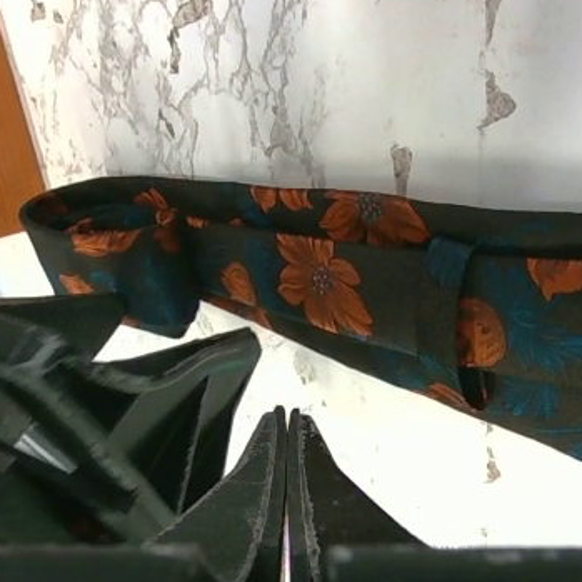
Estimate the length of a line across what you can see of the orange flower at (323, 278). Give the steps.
Actual size ≈ 2.9 cm
Endpoints: (323, 241), (325, 329)
Size in the image = √((325 − 323)² + (329 − 241)²) = 88 px
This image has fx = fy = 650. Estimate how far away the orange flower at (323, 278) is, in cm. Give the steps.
Depth = focal length × actual size / size in the image = 650 × 2.9 / 88 = 21.4 cm
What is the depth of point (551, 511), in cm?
19.2
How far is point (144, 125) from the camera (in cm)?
27.5
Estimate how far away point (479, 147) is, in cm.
16.4
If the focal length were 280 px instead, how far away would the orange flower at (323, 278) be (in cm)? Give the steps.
Depth = focal length × actual size / size in the image = 280 × 2.9 / 88 = 9.2 cm
